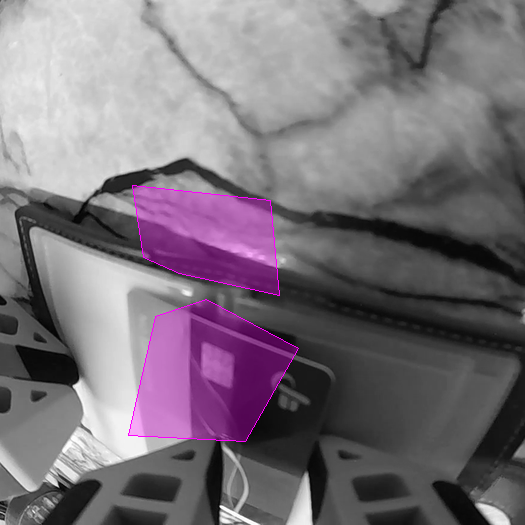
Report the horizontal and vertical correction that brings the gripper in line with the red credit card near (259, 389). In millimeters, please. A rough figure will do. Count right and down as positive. -4, -12
